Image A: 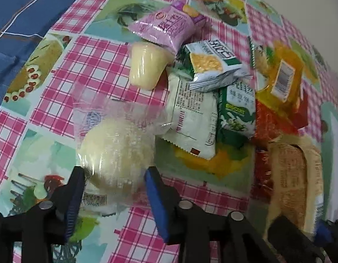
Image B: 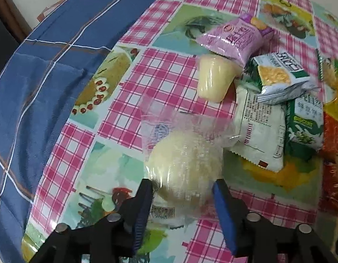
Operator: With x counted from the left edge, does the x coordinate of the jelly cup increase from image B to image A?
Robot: No.
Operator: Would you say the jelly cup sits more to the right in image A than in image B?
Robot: No.
